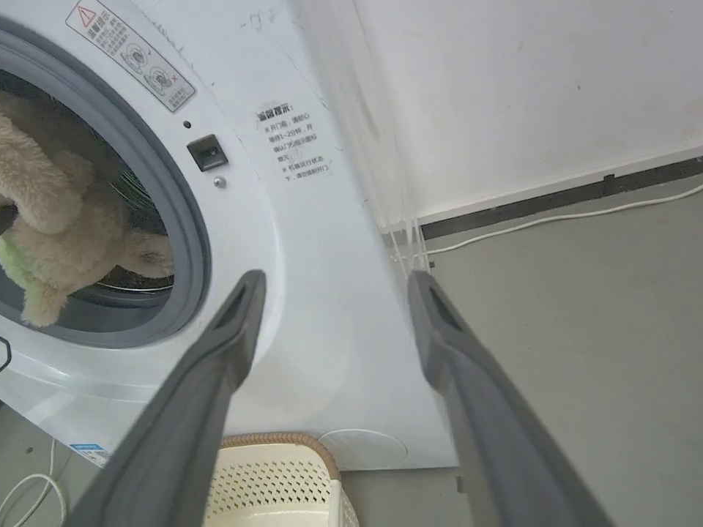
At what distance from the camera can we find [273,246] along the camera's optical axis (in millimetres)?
287

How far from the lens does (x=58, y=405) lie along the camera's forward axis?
46.8 cm

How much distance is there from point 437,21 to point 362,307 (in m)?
0.574

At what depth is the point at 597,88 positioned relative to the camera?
667 millimetres

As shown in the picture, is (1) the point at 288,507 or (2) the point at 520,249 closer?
(1) the point at 288,507

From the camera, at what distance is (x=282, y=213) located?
24.8 cm

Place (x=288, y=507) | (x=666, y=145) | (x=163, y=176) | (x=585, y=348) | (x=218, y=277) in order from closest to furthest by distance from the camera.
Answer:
(x=163, y=176) < (x=218, y=277) < (x=288, y=507) < (x=585, y=348) < (x=666, y=145)

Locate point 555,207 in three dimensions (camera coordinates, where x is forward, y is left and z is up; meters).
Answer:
(0.807, -0.442, 0.122)

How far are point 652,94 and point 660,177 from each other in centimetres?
17.2

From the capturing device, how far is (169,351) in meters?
0.395

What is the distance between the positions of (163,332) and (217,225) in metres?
0.169

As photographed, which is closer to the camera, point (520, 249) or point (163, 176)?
point (163, 176)

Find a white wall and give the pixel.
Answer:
(556,88)

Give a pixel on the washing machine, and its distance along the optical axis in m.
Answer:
(314,256), 0.270 m

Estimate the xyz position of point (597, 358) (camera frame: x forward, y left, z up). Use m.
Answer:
(0.544, -0.359, -0.139)

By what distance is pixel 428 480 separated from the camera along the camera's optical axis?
488 mm

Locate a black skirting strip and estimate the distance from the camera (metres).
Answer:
(592, 190), 0.776 metres

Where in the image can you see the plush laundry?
(42, 211)

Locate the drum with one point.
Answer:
(142, 192)

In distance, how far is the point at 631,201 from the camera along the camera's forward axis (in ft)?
2.451

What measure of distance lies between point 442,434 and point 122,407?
403 mm

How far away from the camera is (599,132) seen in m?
0.713
